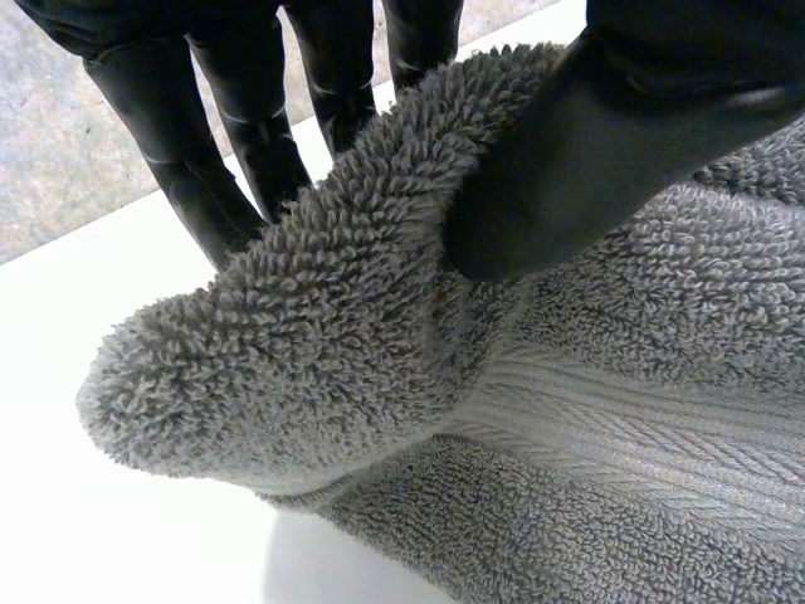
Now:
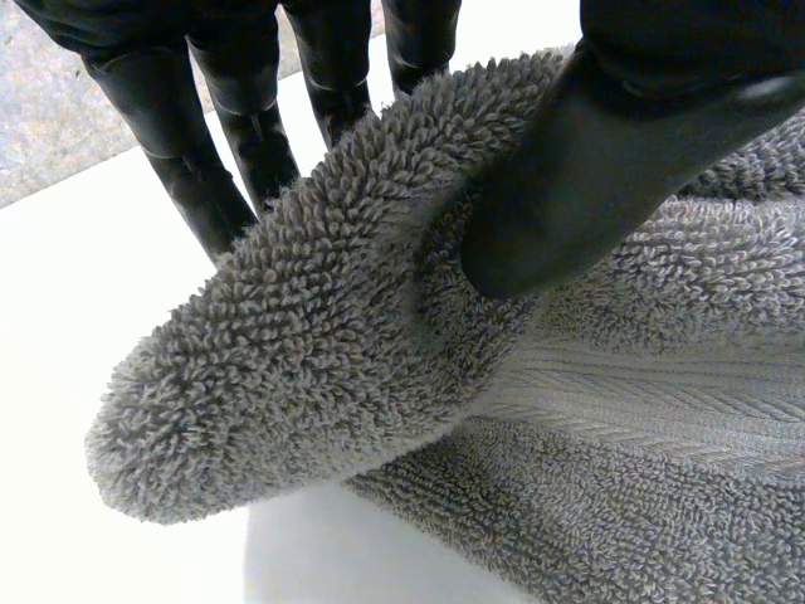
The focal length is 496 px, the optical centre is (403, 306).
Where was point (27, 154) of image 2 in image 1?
[37, 208]
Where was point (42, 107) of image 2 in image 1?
[53, 163]
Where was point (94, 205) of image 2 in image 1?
[103, 259]
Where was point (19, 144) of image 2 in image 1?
[30, 198]
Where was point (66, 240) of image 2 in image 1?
[74, 295]
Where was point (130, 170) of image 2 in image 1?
[137, 222]
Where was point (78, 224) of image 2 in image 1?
[87, 278]
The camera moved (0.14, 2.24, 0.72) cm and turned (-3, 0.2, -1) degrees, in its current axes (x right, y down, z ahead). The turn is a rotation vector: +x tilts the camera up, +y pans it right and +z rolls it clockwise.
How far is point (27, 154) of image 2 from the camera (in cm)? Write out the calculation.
In image 1: (37, 208)
Lens distortion: small
Without the rotation = (37, 208) rotated by (3, -0.2, 1) degrees = (32, 174)
Parallax in y = 174 − 154 = 20 px
Pixels from centre = 174 − 306 = -132 px
Depth = (focal length × move down − pixels from centre × move ahead) ÷ parallax = (496 × 2.24 − (-132) × 0.72) ÷ 20 = (1111.04 − (-95.04)) ÷ 20 = 1206.08 ÷ 20 = 60.3 cm
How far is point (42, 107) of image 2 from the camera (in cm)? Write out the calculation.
In image 1: (53, 163)
Lens distortion: small
Without the rotation = (53, 163) rotated by (3, -0.2, 1) degrees = (47, 128)
Parallax in y = 128 − 107 = 21 px
Pixels from centre = 128 − 306 = -178 px
Depth = (focal length × move down − pixels from centre × move ahead) ÷ parallax = (496 × 2.24 − (-178) × 0.72) ÷ 21 = (1111.04 − (-128.16)) ÷ 21 = 1239.2 ÷ 21 = 59.0 cm
